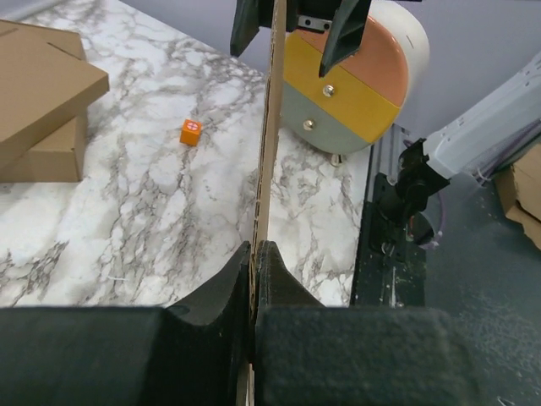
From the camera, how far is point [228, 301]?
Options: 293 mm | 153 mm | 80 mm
80 mm
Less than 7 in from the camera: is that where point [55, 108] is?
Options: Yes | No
No
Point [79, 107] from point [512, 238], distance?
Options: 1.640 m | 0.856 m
0.856 m
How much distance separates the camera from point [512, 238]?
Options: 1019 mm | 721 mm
721 mm
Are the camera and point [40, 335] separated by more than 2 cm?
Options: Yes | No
Yes
